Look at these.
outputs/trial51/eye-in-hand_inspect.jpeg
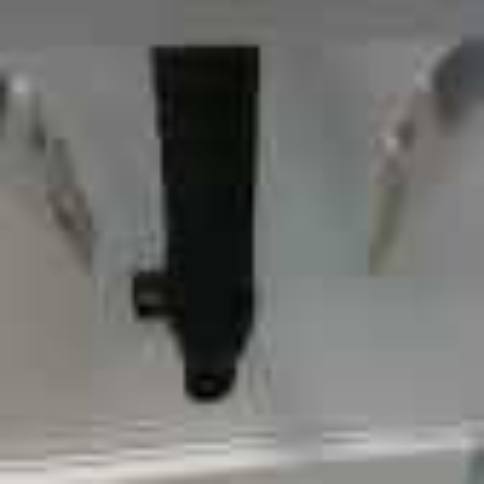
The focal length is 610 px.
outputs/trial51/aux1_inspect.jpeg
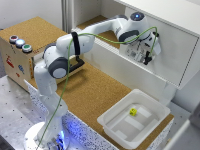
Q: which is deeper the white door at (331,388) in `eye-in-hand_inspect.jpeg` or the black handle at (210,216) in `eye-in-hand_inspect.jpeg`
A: white door
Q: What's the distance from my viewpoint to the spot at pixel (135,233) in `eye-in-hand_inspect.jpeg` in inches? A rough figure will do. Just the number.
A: 11
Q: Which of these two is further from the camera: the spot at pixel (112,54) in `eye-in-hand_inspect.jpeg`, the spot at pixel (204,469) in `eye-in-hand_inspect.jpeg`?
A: spot at pixel (204,469) in `eye-in-hand_inspect.jpeg`
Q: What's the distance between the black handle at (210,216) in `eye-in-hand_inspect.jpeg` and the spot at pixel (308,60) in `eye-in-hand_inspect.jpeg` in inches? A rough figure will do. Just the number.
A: 4
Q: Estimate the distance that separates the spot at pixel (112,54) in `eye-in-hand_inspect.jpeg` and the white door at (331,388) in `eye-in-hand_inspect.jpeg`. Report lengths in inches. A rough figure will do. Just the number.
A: 8
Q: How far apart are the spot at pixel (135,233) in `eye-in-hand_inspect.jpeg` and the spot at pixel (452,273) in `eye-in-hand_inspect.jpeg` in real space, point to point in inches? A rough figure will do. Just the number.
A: 6
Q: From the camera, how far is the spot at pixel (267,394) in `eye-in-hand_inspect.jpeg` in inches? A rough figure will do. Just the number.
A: 13
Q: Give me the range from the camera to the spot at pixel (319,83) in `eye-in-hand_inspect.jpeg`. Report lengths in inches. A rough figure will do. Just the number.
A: 10
